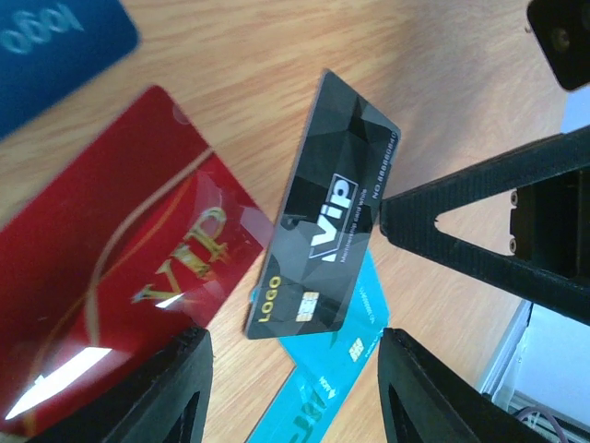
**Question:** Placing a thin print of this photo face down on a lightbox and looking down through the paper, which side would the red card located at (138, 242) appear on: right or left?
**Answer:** right

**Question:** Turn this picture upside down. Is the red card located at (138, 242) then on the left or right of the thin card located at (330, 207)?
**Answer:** right

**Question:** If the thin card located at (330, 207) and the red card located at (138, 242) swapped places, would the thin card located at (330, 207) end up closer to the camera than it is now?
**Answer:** yes

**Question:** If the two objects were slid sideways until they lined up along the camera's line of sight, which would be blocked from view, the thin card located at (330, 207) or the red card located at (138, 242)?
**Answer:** the thin card

